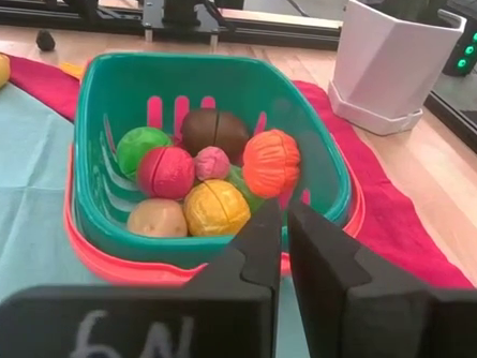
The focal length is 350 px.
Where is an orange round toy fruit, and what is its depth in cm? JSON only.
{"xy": [272, 151], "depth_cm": 25.7}
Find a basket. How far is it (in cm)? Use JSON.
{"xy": [144, 89], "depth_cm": 32.9}
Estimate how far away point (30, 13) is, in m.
0.531
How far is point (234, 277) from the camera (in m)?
0.062
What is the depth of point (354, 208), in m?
0.206
